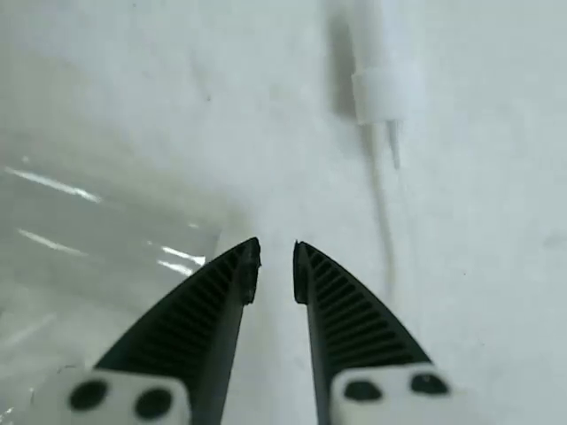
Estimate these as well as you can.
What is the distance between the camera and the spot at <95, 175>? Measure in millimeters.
about 149 millimeters
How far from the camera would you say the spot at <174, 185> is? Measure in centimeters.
about 15 centimeters
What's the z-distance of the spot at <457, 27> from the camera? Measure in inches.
about 6 inches
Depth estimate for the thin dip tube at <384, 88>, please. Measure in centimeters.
about 15 centimeters
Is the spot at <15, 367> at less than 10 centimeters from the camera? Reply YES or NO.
NO
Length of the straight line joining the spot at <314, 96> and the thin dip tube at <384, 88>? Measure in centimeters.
about 3 centimeters
